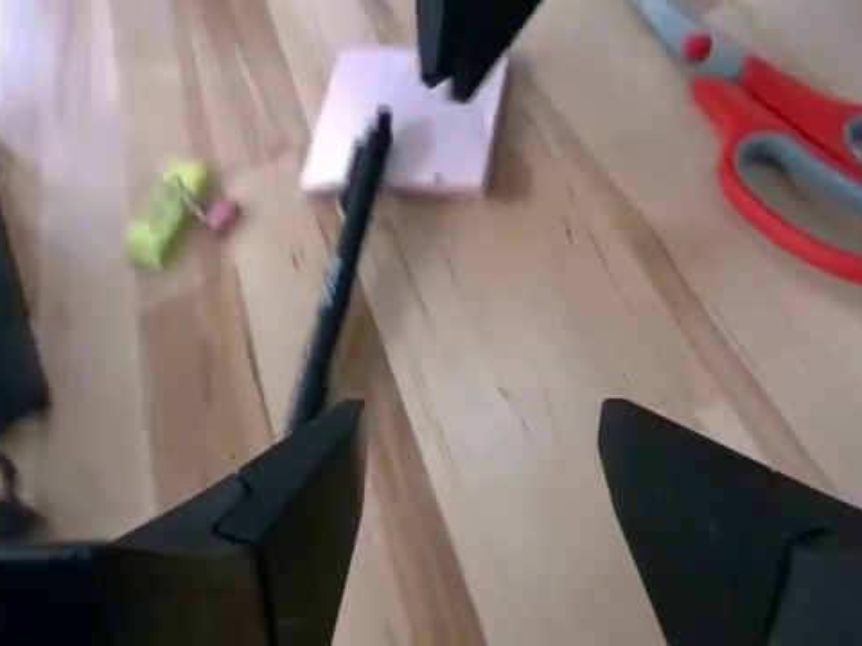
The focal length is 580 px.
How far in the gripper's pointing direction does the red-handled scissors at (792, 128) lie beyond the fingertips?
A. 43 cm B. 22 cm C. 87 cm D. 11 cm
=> D.
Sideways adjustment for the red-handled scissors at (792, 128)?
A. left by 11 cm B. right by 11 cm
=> B.
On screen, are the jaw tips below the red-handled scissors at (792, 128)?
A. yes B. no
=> A.
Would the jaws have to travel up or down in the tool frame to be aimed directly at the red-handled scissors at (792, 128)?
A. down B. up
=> B.
